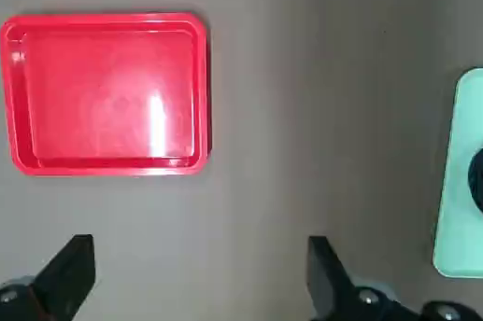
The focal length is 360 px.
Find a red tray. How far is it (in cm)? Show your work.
Position in the image: (105, 93)
Edge pixels: (4, 96), (209, 92)
Apparent size = sqrt((209 - 4)**2 + (96 - 92)**2) = 205 px
Actual size ~ 34.3 cm
Depth = focal length * actual size / apparent size = 360 * 34.3 / 205 = 60.2 cm
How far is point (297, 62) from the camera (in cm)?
61.1
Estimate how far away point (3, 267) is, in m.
0.673
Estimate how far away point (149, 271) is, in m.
0.672
